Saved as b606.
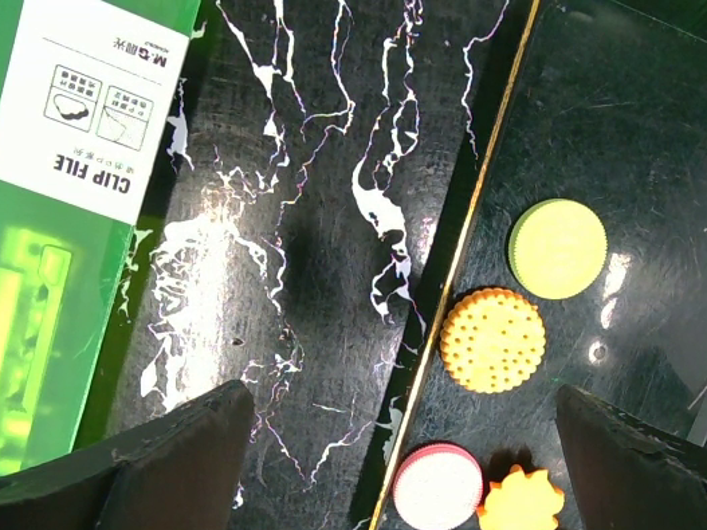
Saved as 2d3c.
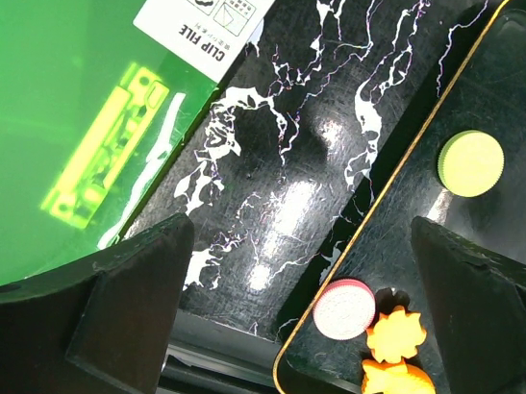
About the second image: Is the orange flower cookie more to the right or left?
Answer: Right.
